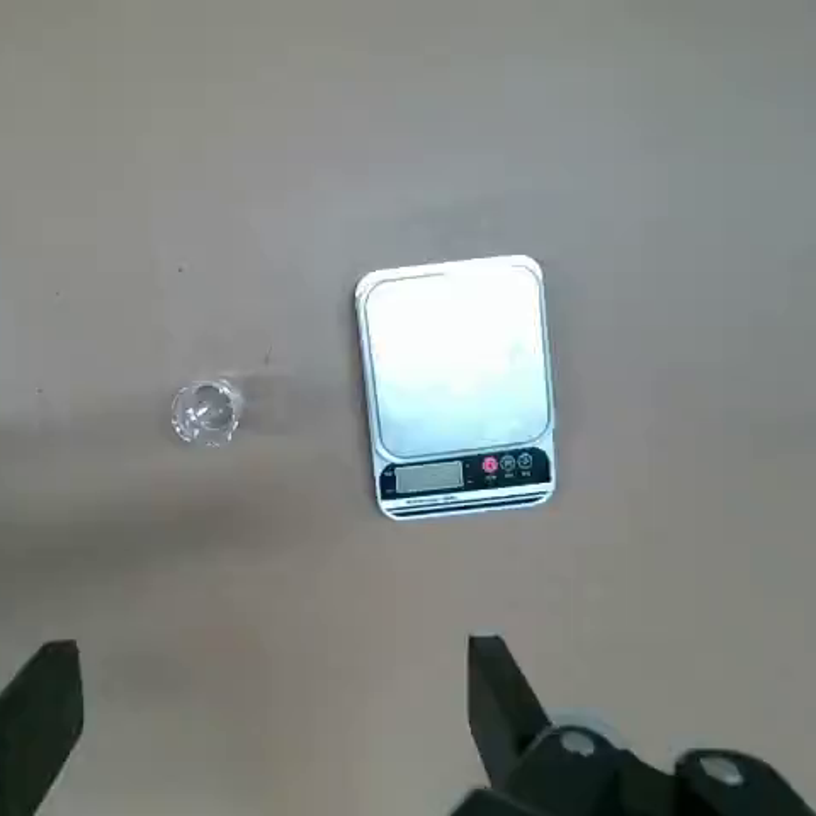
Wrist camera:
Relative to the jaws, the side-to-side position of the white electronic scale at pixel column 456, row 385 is 116 millimeters right.
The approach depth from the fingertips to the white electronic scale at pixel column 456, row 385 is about 366 millimeters.
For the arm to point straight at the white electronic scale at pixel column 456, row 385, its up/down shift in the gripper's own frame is 33 millimeters up.
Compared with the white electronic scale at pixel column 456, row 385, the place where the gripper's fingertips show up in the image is lower.
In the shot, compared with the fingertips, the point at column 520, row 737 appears lower.
